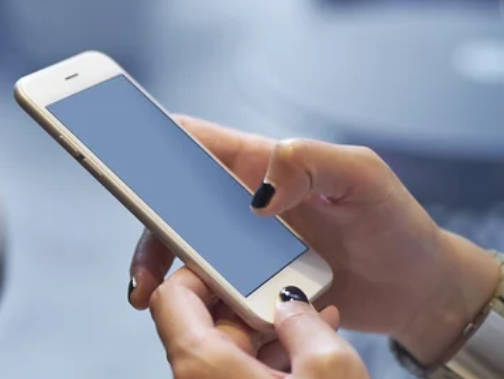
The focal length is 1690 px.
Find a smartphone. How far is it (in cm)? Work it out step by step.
Location: (171, 184)
Edges: (38, 71), (312, 300)
Span in the image = sqrt((312 - 38)^2 + (300 - 71)^2) = 357 px
Real span ≈ 14.0 cm
Distance = focal length * real span / span in the image = 1690 * 14.0 / 357 = 66.3 cm
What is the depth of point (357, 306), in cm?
70.3
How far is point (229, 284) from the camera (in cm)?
63.5
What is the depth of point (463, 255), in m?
0.69
